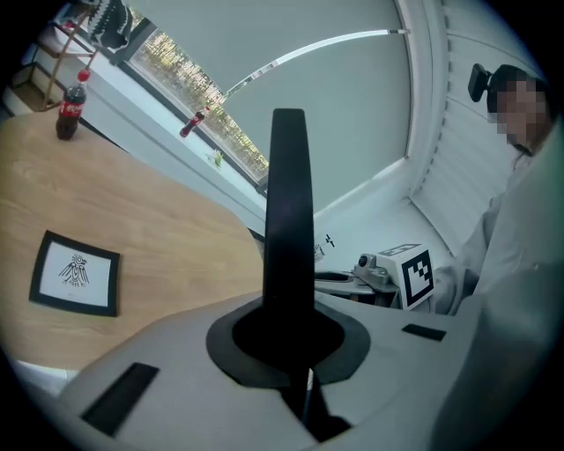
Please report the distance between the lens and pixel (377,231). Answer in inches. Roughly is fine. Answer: I'd estimate 102in.
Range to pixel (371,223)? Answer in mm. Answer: Close to 2683mm.
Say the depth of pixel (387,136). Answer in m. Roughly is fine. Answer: Around 1.26m.
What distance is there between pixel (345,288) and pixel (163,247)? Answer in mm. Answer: It comes to 398mm.
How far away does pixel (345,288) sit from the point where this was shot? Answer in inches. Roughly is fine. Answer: I'd say 5in.
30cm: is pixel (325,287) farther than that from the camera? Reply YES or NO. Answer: NO
